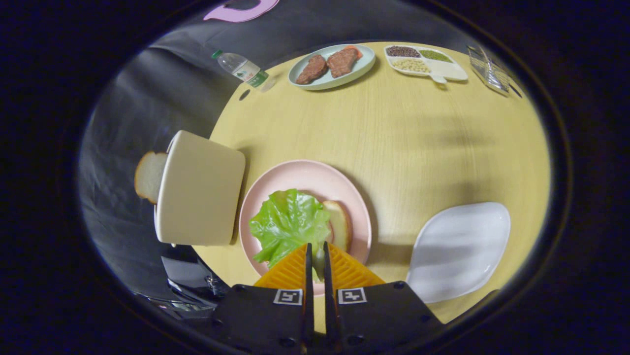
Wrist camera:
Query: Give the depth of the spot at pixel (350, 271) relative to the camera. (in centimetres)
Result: 9.3 centimetres
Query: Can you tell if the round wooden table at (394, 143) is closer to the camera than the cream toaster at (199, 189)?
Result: yes
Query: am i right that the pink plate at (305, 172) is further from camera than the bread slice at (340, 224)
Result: yes
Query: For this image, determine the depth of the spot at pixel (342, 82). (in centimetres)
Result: 23.2 centimetres
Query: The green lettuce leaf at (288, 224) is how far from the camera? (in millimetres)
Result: 185 millimetres
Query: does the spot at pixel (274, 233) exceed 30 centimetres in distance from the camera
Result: no
